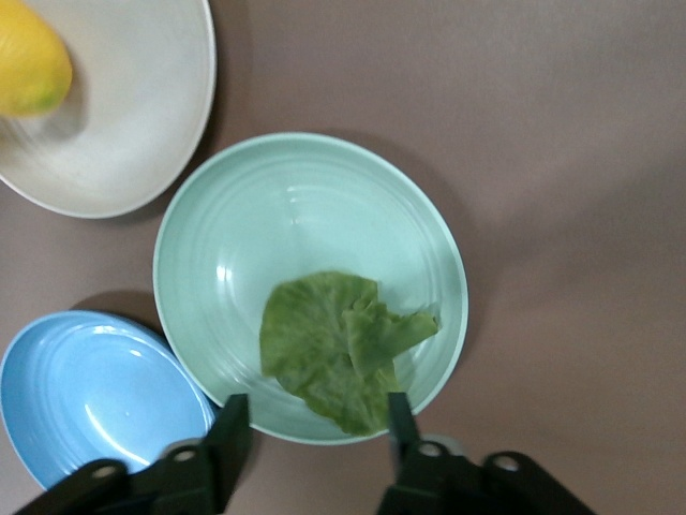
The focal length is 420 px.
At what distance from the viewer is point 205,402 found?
0.959 feet

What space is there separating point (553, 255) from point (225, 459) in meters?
0.198

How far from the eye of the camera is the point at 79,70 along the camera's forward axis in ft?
0.860

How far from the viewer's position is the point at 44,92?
0.239 metres

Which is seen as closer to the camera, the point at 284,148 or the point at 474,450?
the point at 284,148

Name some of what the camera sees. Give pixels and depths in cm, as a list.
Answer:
- mint plate (310, 204): 24.5 cm

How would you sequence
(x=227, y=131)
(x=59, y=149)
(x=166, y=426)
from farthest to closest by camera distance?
1. (x=166, y=426)
2. (x=59, y=149)
3. (x=227, y=131)

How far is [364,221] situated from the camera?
0.784 ft

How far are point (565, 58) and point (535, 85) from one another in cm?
1.8

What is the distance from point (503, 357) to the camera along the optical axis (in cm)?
25.5

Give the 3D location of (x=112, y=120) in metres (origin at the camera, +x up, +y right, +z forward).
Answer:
(0.089, -0.151, 0.266)

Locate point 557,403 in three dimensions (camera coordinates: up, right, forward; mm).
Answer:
(-89, 131, 254)

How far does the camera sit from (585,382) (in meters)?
0.247

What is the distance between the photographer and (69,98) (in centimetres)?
26.9

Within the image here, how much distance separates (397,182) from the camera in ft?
0.731

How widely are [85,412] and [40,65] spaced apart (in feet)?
0.896

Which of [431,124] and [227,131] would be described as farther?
[227,131]

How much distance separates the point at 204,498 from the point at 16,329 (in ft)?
1.177
